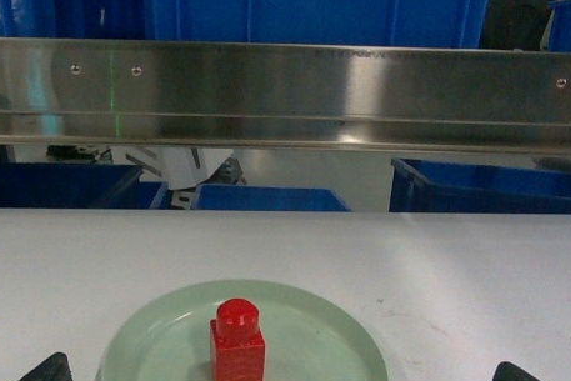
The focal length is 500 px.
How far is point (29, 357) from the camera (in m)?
0.350
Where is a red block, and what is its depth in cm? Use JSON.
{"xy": [238, 346], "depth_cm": 30.4}
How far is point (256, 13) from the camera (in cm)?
45.2
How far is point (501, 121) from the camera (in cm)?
49.2
